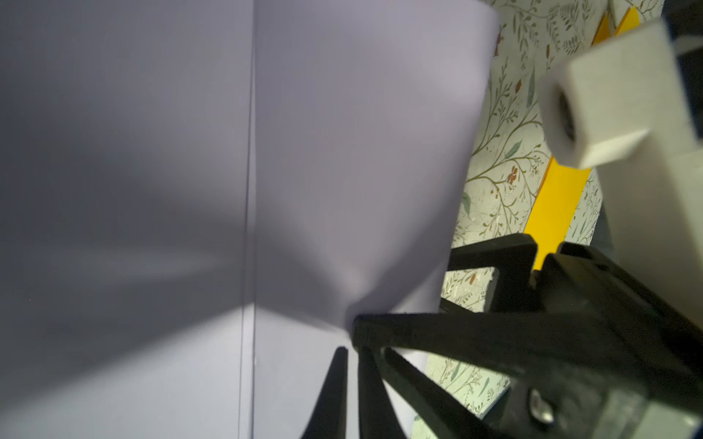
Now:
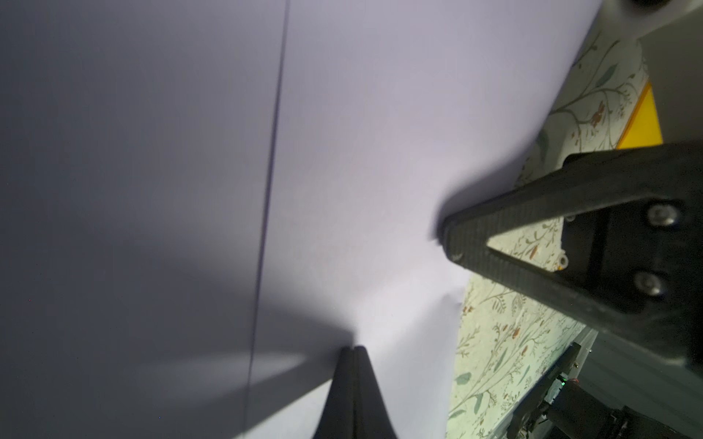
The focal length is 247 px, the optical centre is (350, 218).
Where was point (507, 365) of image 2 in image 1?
[463, 376]
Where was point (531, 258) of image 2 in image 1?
[471, 283]
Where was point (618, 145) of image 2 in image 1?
[538, 193]
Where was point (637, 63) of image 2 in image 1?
[540, 137]
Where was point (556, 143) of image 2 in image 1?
[477, 199]
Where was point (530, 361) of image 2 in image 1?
[488, 373]
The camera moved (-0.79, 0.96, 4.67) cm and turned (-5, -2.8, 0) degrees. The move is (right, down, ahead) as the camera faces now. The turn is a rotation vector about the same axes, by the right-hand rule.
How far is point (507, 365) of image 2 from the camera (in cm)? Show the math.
In image 1: (463, 376)
Lens distortion: small, but non-square pixels can throw off triangulation
Depth ~ 22.9 cm
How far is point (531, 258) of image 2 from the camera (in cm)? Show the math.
In image 1: (471, 283)
Lens distortion: small
With the camera's turn undone = (471, 283) rotated by (5, 2.8, 0) degrees = (484, 262)
Shift in x = 484 - 531 = -47 px
Pixels from centre = 484 - 350 = 134 px
Depth = (focal length * move right - pixels from centre * move ahead) / shift = (247 * (-0.79) - 134 * 4.67) / (-47) = (-195.13 - 625.78) / (-47) = -820.91 / (-47) = 17.5 cm
